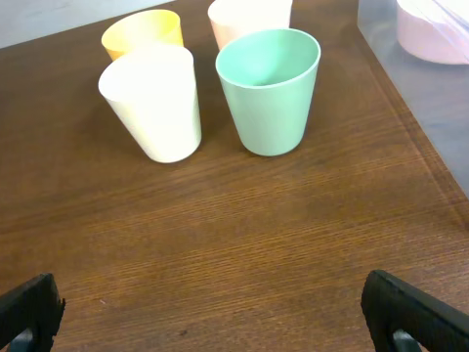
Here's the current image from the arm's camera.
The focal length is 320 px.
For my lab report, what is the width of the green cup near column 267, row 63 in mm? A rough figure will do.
65 mm
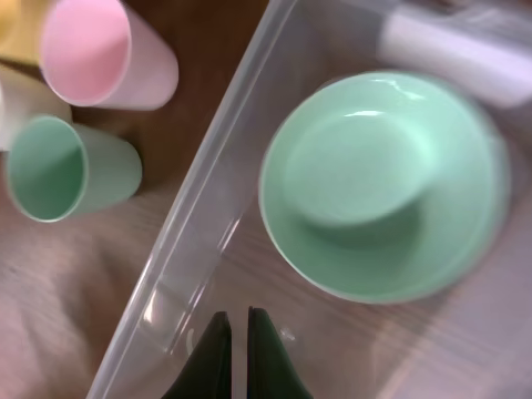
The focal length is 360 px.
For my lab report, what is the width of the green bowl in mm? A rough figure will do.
122 mm
